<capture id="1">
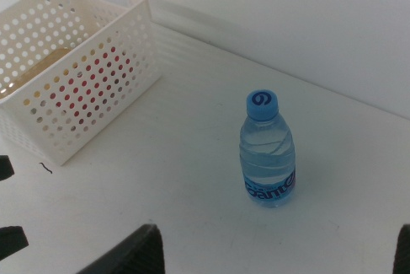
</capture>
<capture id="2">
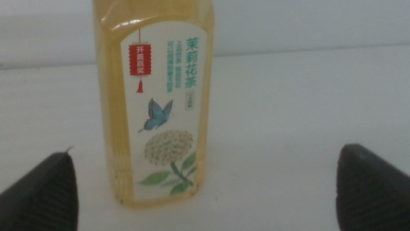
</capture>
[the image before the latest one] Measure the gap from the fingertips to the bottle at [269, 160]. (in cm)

29.1

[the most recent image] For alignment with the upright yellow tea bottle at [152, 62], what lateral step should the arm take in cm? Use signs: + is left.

2.3

